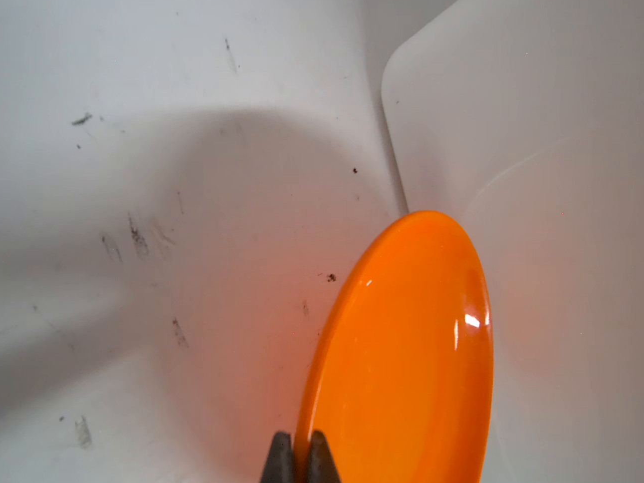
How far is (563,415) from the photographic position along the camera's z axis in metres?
0.186

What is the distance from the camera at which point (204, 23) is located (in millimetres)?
145

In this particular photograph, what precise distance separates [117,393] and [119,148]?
79mm

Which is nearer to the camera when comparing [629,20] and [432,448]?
[629,20]

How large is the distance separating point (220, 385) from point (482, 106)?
169 millimetres

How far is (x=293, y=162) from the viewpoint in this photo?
0.170 metres

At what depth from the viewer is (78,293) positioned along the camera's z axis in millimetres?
103

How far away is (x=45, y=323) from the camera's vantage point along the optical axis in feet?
0.316

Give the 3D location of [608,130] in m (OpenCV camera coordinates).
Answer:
(0.107, -0.039, 0.138)

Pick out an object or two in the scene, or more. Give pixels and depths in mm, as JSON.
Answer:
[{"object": "orange plate", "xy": [401, 377], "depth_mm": 151}]

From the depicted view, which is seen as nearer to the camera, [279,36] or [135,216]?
[135,216]

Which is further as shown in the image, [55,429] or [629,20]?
[629,20]

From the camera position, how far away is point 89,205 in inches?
4.23

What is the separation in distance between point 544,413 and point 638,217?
11.2 cm

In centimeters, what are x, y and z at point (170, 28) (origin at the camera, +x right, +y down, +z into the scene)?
(-6.1, -7.9, 13.4)

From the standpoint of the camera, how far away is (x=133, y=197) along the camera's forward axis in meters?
0.117

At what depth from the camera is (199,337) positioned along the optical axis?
12.8 cm
